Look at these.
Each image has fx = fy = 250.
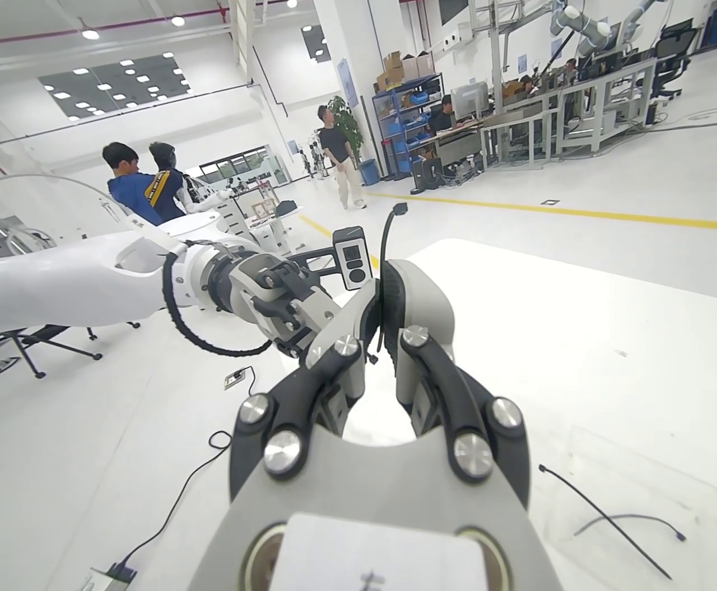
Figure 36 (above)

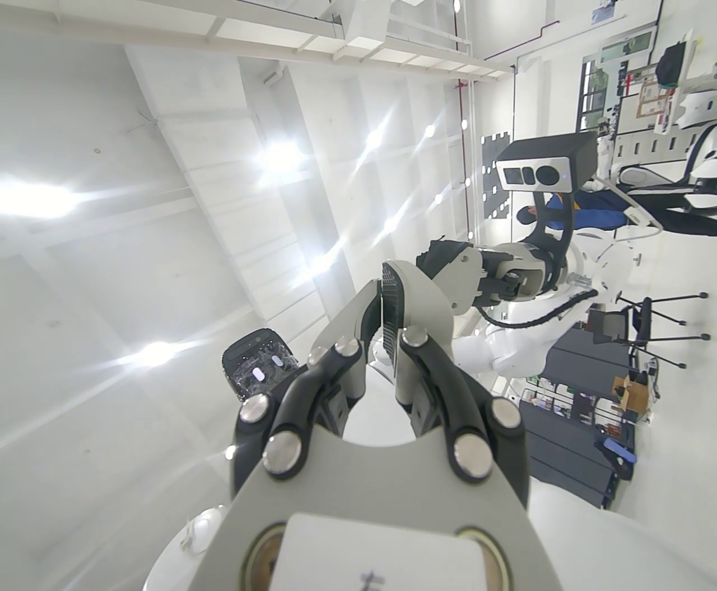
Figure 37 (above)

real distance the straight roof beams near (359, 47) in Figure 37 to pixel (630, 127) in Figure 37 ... 382 centimetres
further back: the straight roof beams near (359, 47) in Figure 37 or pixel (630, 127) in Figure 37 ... the straight roof beams near (359, 47) in Figure 37
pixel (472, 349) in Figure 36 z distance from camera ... 41 centimetres
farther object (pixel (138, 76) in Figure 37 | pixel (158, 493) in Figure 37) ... pixel (158, 493) in Figure 37
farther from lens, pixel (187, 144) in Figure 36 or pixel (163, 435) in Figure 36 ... pixel (187, 144) in Figure 36
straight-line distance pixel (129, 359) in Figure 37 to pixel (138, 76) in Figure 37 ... 323 centimetres
